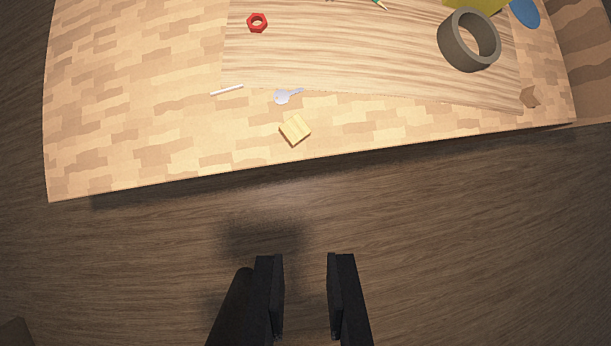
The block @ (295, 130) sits 34.2 cm from the camera.
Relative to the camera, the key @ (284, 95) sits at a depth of 36.7 cm.
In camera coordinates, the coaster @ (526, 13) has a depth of 40.6 cm.
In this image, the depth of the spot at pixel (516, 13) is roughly 40.3 cm.
